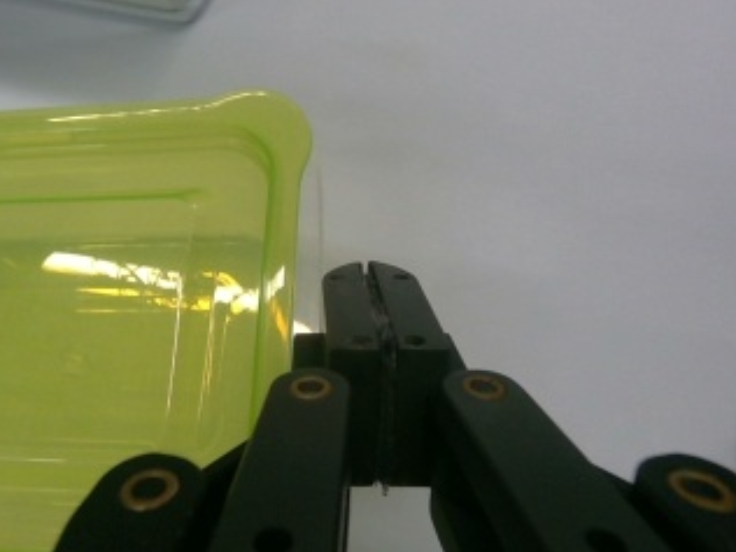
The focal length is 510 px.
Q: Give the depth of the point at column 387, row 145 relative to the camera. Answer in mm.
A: 182 mm
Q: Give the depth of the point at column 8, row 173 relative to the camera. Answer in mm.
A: 181 mm
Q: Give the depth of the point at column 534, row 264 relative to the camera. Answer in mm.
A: 165 mm
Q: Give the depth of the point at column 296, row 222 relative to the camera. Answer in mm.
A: 165 mm
